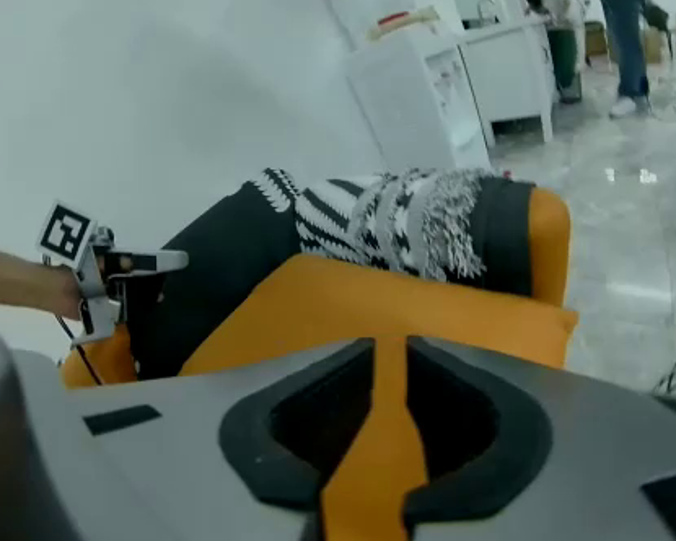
(1) What's the z-distance of the surface at (280, 204) from the camera, in mm?
Solution: 620 millimeters
(2) What distance separates the surface at (235, 137) from the surface at (365, 44), in mm?
Solution: 498 millimeters
(3) Compute the norm of the vector from the surface at (422, 61) to the surface at (424, 160). Use mm.
Solution: 316 millimeters
(4) does the surface at (391, 136) sit closer to the lens than the surface at (422, 61) does
Solution: No
(5) What depth does the camera see the surface at (424, 160) at, in mm?
Solution: 718 millimeters
(6) I need to know: is the surface at (365, 44) over 300 millimeters from the camera?
Solution: Yes
(7) How far apart, point to point, are the surface at (280, 204) and the surface at (598, 269), in mm?
Solution: 972 millimeters
(8) please estimate depth for the surface at (235, 137)
Use mm.
Solution: 589 millimeters
